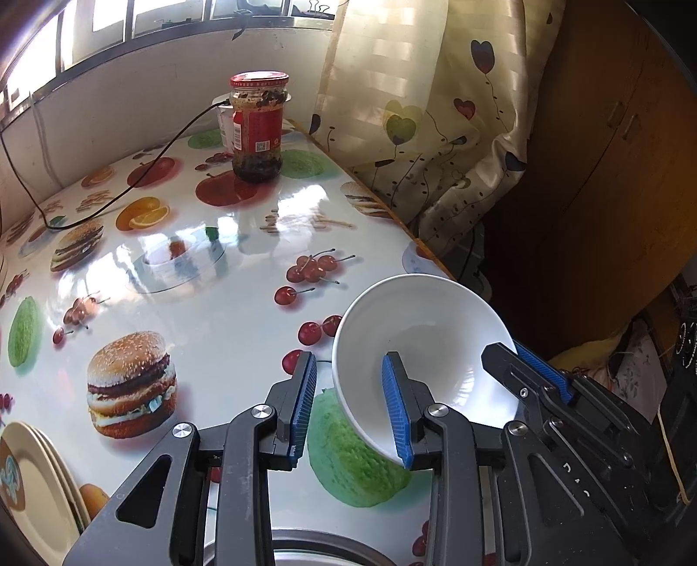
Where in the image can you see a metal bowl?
[304, 548]

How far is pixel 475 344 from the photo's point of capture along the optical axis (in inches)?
6.08

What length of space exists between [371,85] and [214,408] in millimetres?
460

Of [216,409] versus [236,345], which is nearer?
[216,409]

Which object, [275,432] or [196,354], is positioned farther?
[196,354]

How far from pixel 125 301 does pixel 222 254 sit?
0.107 m

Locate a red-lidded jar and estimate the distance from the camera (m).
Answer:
(257, 126), 0.243 m

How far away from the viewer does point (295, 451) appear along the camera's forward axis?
2.69 inches

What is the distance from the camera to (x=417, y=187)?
434mm

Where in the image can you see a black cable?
(130, 186)

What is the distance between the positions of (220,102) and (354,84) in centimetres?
21.2

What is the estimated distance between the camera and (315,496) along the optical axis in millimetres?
137

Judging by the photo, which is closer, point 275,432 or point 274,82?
point 275,432

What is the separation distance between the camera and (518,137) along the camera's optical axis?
1.043 ft

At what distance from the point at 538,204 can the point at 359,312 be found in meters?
0.823

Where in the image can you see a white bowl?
(417, 330)

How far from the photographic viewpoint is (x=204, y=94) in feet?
1.069

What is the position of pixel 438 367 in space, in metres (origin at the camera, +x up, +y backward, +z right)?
(-0.047, -0.158, 0.058)

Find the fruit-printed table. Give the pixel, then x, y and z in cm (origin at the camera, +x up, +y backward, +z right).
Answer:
(196, 304), at (-1.0, -19.7, -12.5)

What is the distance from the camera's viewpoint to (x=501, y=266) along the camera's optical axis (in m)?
0.826

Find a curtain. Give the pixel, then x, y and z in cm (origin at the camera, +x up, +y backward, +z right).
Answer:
(414, 109), at (27.9, -32.8, 10.3)

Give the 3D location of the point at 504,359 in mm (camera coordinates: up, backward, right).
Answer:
(-38, -130, 89)

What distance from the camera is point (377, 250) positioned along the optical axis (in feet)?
0.869
